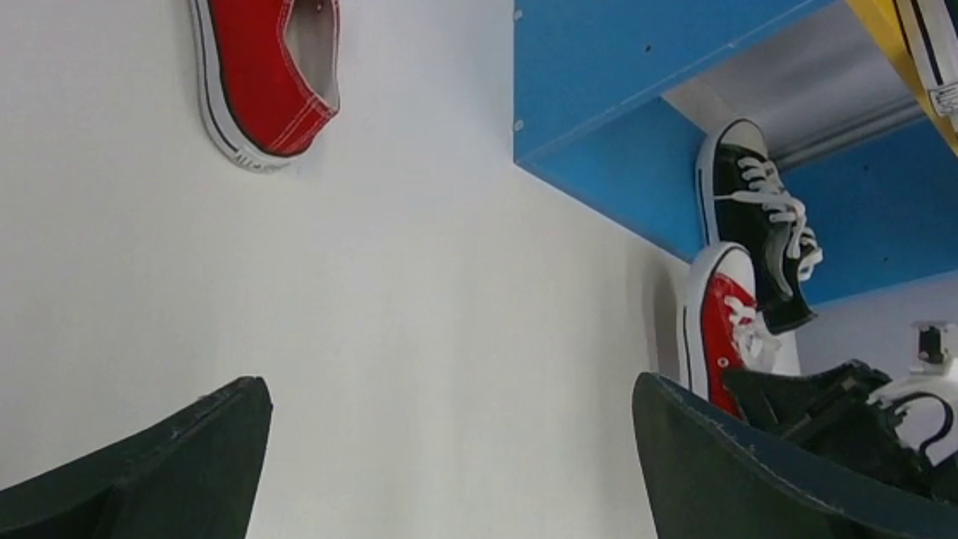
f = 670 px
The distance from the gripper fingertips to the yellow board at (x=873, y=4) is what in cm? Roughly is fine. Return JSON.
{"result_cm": 43}
